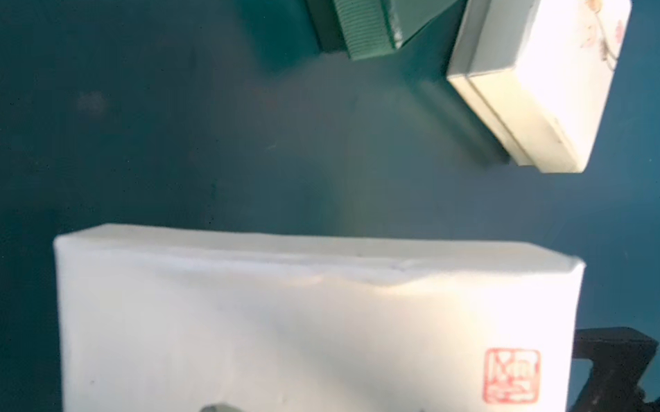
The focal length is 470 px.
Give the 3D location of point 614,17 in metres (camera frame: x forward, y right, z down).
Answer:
(0.239, 0.136, -0.084)

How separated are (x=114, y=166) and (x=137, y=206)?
1.2 cm

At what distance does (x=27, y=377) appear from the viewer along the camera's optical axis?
0.106m

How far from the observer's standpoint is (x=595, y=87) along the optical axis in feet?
0.767

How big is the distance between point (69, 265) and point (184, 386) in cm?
2.5

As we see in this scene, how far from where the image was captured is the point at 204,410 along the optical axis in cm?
7.0

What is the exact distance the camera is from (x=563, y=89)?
21.1 cm

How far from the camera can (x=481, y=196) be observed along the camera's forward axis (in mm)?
244

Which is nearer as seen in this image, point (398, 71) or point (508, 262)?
point (508, 262)

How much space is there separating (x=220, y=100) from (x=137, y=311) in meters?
0.080

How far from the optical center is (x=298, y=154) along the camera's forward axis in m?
0.158

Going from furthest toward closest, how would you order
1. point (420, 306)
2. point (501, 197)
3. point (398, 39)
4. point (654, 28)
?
point (654, 28) → point (501, 197) → point (398, 39) → point (420, 306)

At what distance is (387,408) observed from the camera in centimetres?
7.1

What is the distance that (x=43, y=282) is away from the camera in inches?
4.20

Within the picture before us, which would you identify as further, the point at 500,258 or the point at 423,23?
the point at 423,23

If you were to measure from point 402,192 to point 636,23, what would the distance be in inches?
11.05

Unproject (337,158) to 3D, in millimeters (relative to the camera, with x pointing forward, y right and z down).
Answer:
(171, 2, -16)

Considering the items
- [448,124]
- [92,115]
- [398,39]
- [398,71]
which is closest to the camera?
[92,115]

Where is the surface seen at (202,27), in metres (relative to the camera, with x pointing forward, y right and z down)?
(0.128, -0.036, -0.046)

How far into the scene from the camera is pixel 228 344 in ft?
0.226

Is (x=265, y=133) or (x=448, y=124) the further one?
(x=448, y=124)

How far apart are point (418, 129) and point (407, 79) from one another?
2.0 cm

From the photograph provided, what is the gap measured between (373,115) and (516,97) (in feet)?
0.208
